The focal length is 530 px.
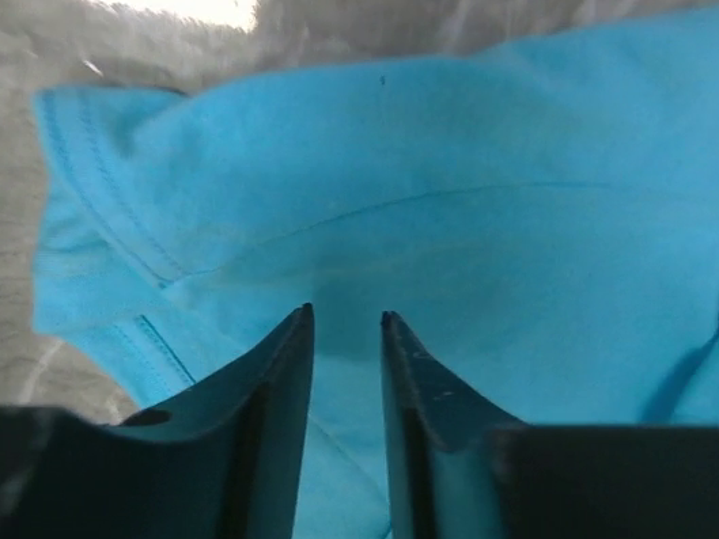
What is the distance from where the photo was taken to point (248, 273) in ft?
0.49

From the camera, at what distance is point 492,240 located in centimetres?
15.6

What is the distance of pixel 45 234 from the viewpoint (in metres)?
0.15

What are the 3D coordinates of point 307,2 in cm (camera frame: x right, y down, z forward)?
(-1.3, -6.9, 13.4)

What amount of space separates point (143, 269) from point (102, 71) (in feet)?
0.17

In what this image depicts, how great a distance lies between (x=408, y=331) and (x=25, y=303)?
11.7 centimetres

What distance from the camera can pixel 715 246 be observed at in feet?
0.54

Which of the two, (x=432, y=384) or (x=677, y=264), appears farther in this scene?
(x=677, y=264)

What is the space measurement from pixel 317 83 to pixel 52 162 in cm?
6.9

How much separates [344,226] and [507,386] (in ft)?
0.27

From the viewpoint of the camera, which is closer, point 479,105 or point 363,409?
point 479,105

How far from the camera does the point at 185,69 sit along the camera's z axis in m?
0.14

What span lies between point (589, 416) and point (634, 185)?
0.276 ft

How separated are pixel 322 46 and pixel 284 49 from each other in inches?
0.39

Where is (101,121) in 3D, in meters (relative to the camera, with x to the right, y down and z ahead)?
(-0.064, -0.037, 0.131)

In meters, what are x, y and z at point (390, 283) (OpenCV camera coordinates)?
(0.009, 0.004, 0.158)

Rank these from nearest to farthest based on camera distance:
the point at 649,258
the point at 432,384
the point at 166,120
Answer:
the point at 432,384 < the point at 166,120 < the point at 649,258

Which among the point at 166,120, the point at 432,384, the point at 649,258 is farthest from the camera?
the point at 649,258

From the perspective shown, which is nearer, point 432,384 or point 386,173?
point 432,384

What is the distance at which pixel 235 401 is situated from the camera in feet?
0.28

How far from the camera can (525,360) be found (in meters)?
0.18

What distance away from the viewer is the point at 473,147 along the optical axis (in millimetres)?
143

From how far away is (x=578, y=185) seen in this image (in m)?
0.15
